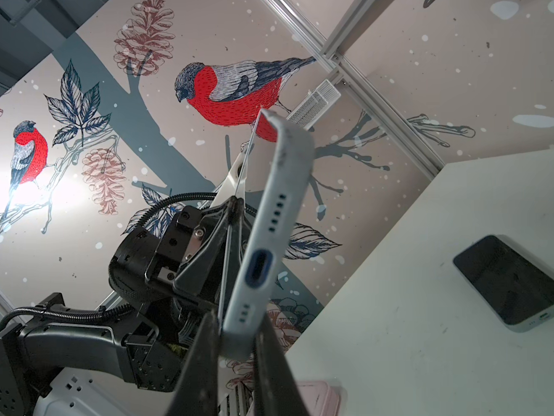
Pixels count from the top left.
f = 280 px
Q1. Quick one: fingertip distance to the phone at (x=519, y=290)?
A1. 44.8 centimetres.

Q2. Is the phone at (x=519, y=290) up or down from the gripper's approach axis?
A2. Down.

